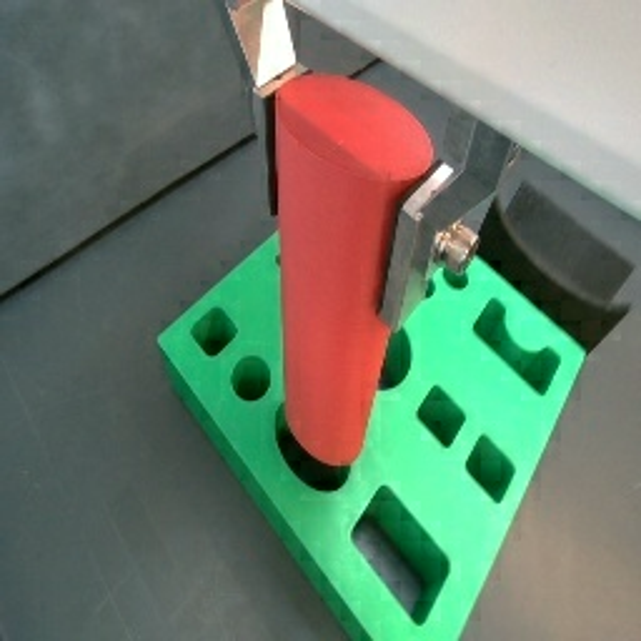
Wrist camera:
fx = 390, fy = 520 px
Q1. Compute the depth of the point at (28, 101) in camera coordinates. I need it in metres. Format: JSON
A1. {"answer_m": 0.324}

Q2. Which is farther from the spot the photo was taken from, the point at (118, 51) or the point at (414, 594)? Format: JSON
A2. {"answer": "point at (118, 51)"}

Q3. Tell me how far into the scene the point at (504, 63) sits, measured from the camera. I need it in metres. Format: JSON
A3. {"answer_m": 0.064}

